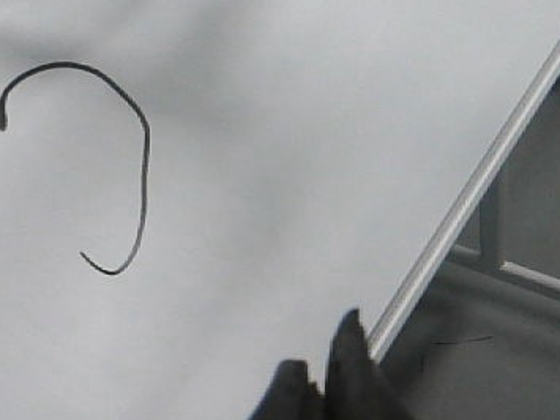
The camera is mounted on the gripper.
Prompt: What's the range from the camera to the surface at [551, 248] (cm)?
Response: About 145.8 cm.

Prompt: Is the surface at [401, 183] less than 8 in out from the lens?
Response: No.

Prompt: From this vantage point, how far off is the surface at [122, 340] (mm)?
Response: 385 mm from the camera.

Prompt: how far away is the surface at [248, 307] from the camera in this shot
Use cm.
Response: Roughly 42.6 cm from the viewpoint.

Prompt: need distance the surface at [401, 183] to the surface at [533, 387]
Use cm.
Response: Looks like 91.7 cm.

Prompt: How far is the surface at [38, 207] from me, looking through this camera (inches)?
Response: That's 14.6 in.

